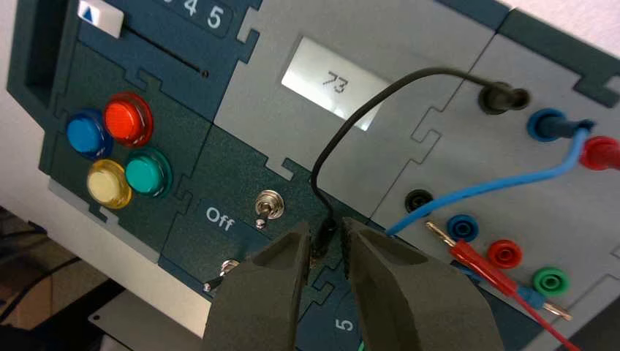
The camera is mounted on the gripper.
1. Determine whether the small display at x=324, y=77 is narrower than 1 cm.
Nope
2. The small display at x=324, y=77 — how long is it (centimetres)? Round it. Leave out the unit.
4
